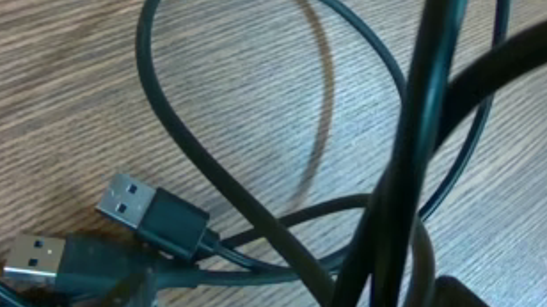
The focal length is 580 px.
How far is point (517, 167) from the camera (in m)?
0.273
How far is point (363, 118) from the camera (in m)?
0.227
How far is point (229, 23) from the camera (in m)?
0.202
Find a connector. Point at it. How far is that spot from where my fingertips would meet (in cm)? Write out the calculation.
Where the fingertips would meet: at (295, 300), depth ~ 9.5 cm
Connector: at (164, 219), depth ~ 16.5 cm
Forward = object depth - fingertip depth = 16.5 - 9.5 = 7.0 cm
Right of the fingertips ~ -3.8 cm
Down from the fingertips ~ 0.1 cm
Straight-line distance = sqrt(forward**2 + right**2 + down**2) = sqrt(7.0**2 + (-3.8)**2 + 0.1**2) = 8.0 cm
